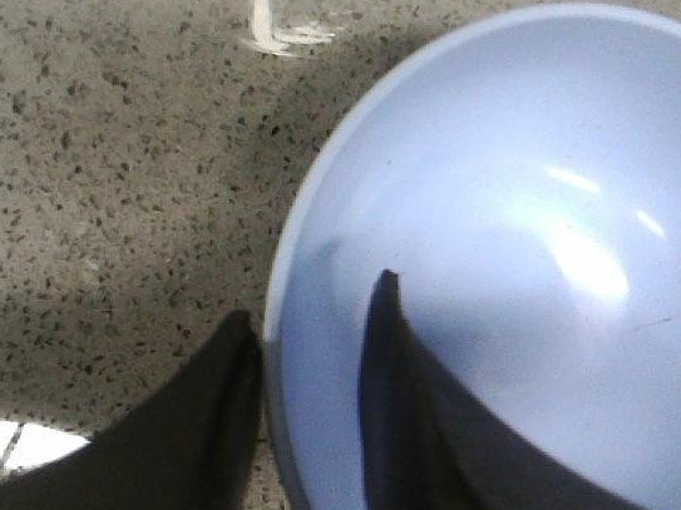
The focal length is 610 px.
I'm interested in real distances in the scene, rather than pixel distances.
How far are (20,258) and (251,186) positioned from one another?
0.058 meters

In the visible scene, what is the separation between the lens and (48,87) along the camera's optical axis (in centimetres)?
14.9

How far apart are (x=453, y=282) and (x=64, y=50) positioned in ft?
0.380

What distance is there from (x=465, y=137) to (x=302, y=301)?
5.8 centimetres

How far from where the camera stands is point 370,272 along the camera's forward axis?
6.04 inches

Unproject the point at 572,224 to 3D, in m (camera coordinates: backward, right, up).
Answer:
(-0.169, 0.063, 0.008)

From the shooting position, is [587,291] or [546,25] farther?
[587,291]

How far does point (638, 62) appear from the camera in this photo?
5.23 inches

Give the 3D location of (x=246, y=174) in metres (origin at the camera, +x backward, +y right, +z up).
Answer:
(-0.160, -0.025, 0.021)

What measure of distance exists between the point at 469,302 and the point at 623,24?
7.6cm

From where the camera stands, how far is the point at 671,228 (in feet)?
0.533

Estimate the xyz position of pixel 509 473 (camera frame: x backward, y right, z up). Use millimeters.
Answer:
(-73, 19, -25)

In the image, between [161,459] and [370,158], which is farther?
[370,158]

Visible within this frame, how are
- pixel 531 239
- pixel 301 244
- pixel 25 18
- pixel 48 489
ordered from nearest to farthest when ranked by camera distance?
pixel 48 489, pixel 301 244, pixel 25 18, pixel 531 239

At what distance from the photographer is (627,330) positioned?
0.172 metres

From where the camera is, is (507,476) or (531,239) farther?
(531,239)

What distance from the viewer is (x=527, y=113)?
0.147m

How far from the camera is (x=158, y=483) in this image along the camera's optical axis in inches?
2.62

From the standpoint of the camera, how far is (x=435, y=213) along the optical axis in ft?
0.524

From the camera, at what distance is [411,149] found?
14.3 cm

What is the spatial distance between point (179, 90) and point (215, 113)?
0.011 m

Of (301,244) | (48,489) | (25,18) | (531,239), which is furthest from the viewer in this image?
(531,239)
